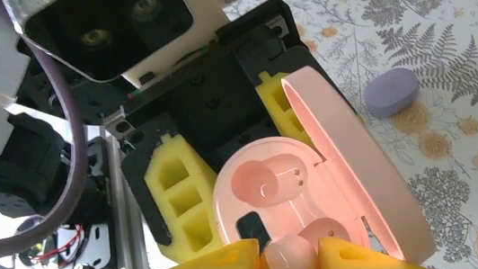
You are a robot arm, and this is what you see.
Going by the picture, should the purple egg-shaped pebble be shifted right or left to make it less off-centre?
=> Left.
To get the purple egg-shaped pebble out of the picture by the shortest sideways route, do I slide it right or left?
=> Right.
